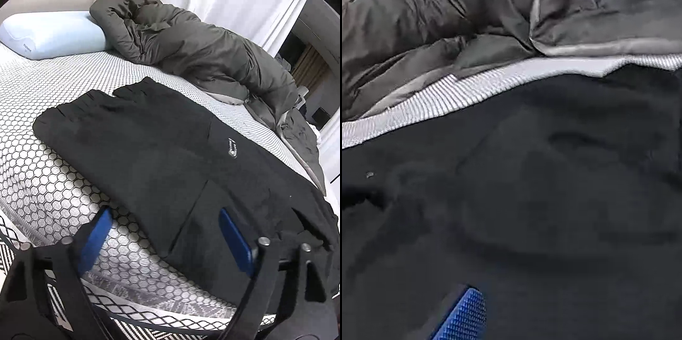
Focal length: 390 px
- Straight-line distance, the spot at (531, 197) to the grey duvet at (477, 19)? I need it in mm. No need to be exact. Answer in JSON.
- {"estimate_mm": 861}
- Looking at this photo, what's the depth of the grey duvet at (477, 19)? I need it in mm. No need to be exact. Answer in JSON.
- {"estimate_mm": 998}
- i need the depth for the spot at (351, 329)
I need it in mm. No need to be exact. Answer in JSON.
- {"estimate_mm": 228}
- Looking at this photo, what's the depth of the spot at (390, 100)? I need it in mm. No need to be exact. Answer in JSON.
- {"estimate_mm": 933}
- How far back from the lens is the spot at (393, 5)? I need it in mm. No need to be exact. Answer in JSON.
- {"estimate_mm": 974}
